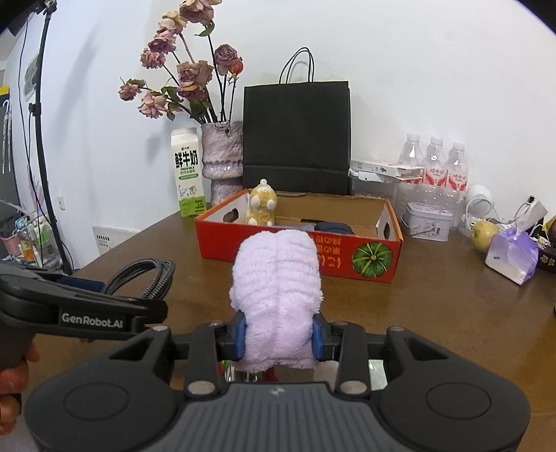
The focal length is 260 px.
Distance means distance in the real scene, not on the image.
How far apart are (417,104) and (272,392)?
2.258ft

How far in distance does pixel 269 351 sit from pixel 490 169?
728 mm

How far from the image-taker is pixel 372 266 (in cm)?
35.7

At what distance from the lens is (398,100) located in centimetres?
51.1

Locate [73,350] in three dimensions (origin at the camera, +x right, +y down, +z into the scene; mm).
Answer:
(-259, 125, 230)

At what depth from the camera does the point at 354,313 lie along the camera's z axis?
0.308m

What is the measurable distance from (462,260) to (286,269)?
45.5 centimetres

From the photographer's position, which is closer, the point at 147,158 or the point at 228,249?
the point at 228,249

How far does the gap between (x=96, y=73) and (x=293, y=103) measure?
98.0cm

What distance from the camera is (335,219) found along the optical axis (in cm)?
57.4

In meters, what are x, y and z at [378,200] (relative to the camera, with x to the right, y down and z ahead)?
(0.217, -0.111, 0.526)

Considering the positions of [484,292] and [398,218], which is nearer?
[484,292]

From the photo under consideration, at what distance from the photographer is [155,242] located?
516 millimetres

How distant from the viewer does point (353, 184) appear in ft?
1.814

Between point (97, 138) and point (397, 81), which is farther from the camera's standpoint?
point (97, 138)

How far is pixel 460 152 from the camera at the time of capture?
48.1 centimetres

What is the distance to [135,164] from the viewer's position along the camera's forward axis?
2.796 feet
